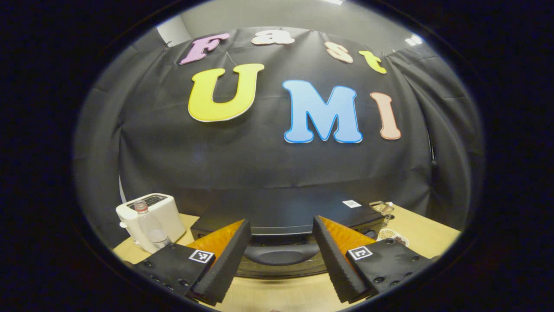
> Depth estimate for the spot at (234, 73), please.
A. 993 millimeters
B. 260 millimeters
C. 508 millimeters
C
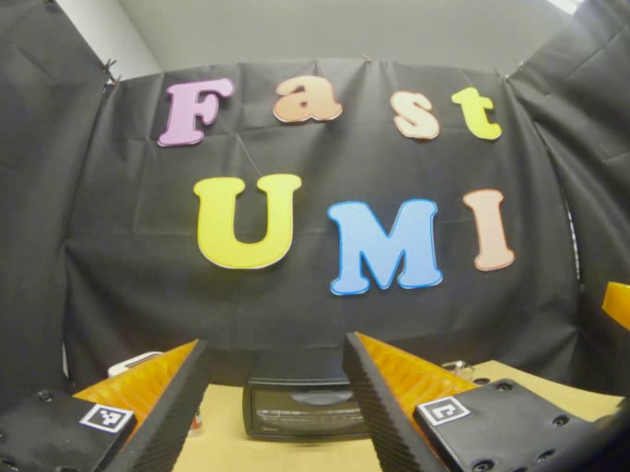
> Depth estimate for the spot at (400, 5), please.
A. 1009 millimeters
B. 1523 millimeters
B
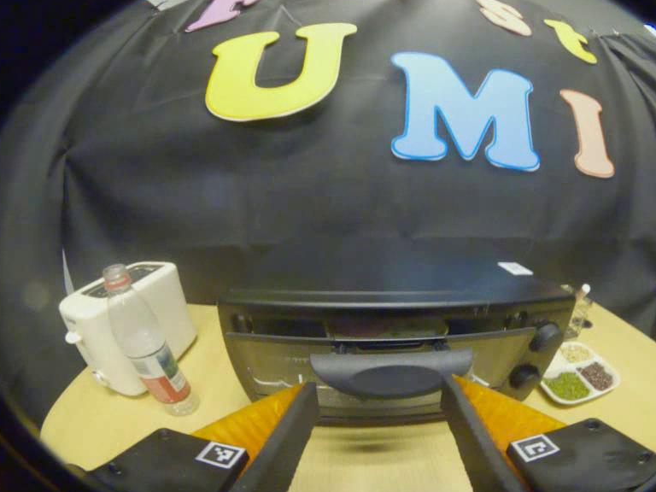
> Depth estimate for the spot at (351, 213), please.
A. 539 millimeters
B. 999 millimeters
A
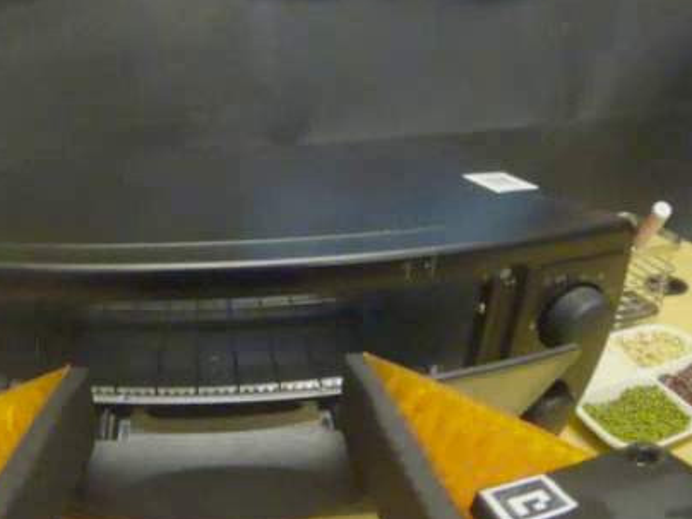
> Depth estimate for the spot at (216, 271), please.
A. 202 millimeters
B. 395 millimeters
A
